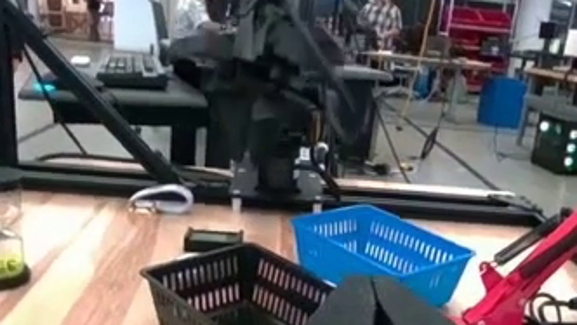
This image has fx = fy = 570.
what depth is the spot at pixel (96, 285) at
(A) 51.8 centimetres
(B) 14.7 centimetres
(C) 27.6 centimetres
A
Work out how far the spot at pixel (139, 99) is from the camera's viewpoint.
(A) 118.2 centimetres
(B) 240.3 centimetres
A
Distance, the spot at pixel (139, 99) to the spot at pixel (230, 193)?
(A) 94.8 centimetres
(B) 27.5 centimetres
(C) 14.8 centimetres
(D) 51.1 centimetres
D
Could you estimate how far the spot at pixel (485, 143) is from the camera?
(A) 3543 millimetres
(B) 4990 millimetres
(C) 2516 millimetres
B
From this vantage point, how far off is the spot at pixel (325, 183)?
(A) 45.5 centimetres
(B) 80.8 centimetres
B
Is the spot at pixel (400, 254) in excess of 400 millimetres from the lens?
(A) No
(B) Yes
B
